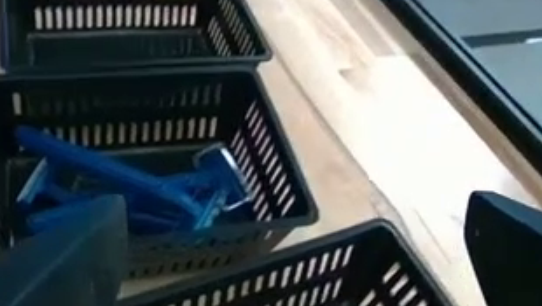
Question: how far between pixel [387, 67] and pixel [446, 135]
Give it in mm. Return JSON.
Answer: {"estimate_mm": 78}

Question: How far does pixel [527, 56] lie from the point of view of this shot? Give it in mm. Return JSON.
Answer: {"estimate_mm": 2173}

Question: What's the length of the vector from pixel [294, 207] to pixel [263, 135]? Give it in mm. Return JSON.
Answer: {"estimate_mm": 51}

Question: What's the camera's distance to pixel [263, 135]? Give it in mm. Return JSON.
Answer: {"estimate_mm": 314}

